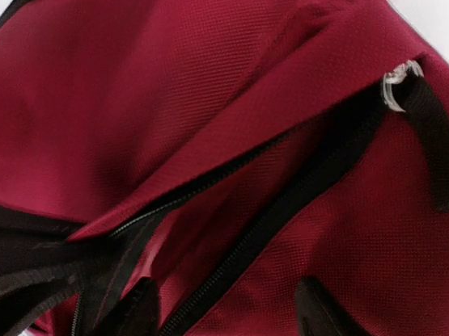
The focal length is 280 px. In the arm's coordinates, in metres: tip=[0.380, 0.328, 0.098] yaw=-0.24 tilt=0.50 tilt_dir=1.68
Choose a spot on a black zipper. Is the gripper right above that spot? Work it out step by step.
Black zipper: at (359, 119)
Going straight down, the gripper lands at: (236, 288)
Gap right in the picture ≈ 0.043 m
Gap up in the picture ≈ 0.061 m
Picture right, in the arm's axes = (cos(yaw), sin(yaw)) = (cos(-0.24), sin(-0.24)) = (0.971, -0.238)
Picture up, in the arm's axes = (-sin(yaw), cos(yaw)) = (0.238, 0.971)
Move = gap right × picture right + gap up × picture up = 0.043 × (0.971, -0.238) + 0.061 × (0.238, 0.971) = (0.056, 0.049) m
New position = tip + move = (0.380, 0.328) + (0.056, 0.049) = (0.436, 0.377) m
Distance to move = √(0.056² + 0.049²) = 0.074 m
Lined up (within 0.02 m)? 0.074 ≥ 0.02, so no
